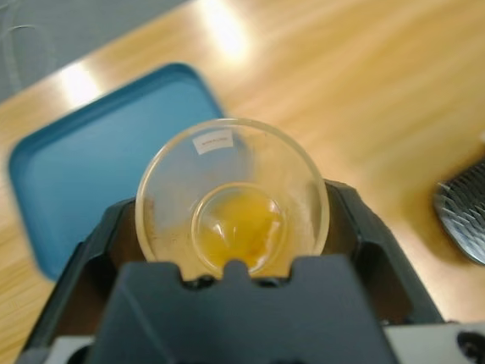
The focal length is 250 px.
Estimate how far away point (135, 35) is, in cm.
29.4
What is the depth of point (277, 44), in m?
0.279
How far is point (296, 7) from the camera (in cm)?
28.6
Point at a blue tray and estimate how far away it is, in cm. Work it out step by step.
Pixel: (84, 162)
Edge pixels: (24, 223), (186, 65)
Size in the image = √((186 - 24)² + (223 - 65)²) = 226 px
True size ≈ 23.7 cm
Distance = focal length · true size / size in the image = 250 · 23.7 / 226 = 26.2 cm
